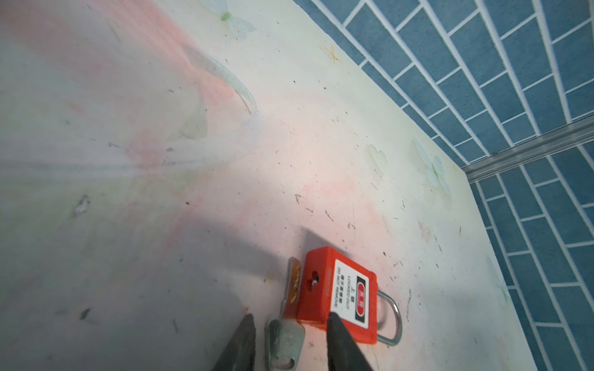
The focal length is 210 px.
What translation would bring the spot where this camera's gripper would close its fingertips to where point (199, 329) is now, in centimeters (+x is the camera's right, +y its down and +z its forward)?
(-3.7, -0.1, -0.6)

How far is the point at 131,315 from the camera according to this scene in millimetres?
77

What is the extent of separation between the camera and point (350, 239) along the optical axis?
0.166m

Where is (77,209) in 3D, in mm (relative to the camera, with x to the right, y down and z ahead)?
(-79, 2, 78)

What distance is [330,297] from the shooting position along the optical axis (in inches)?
4.28

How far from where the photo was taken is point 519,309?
0.420 meters

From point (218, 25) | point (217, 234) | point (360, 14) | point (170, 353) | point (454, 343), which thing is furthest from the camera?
point (360, 14)

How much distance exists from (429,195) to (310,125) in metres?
0.232

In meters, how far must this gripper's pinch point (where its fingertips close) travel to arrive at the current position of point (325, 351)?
0.044

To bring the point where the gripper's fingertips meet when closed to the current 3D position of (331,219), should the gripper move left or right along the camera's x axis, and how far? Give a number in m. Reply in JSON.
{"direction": "right", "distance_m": 0.034}

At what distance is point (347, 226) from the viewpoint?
169 mm

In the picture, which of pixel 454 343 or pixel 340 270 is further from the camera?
pixel 454 343

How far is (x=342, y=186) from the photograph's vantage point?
0.602 feet

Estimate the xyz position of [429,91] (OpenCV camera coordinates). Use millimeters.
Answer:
(251, -185, 371)

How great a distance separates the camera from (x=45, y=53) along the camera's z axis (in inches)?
3.49

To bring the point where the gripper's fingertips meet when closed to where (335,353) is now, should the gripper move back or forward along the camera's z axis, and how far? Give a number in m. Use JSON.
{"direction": "back", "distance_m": 0.022}

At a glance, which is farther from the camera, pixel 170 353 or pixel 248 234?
pixel 248 234

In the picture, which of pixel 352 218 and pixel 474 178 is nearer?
pixel 352 218

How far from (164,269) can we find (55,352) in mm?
35

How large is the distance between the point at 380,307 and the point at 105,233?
175mm

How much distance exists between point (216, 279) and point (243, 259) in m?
0.016

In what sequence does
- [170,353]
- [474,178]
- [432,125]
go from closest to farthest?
[170,353] → [432,125] → [474,178]

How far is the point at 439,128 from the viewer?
440mm

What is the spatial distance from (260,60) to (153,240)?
157 mm

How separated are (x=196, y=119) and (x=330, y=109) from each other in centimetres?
14.4

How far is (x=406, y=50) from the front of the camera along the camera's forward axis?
12.51 inches

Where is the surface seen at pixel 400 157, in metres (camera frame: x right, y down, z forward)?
(0.153, -0.058, 0.286)
